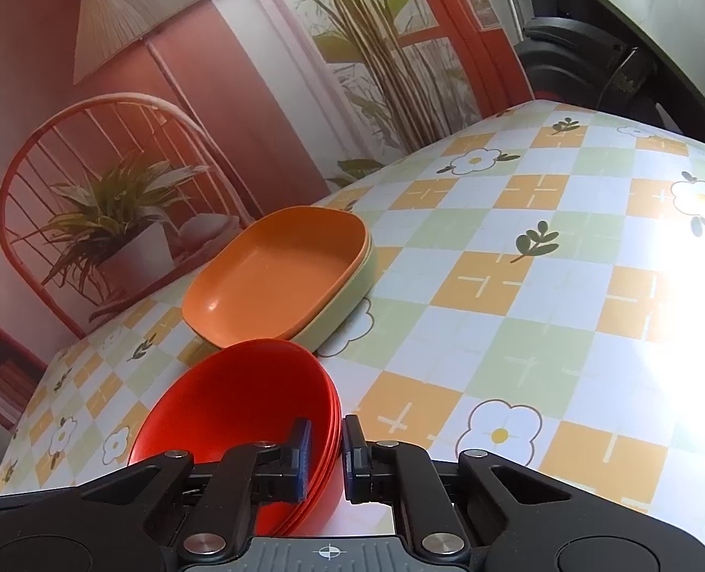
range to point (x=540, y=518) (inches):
2.2
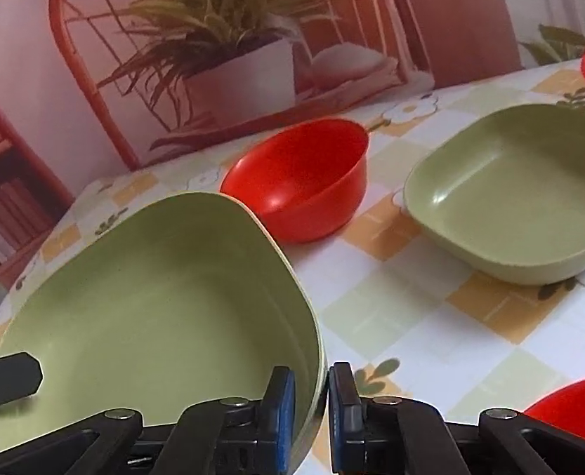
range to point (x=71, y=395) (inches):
7.6
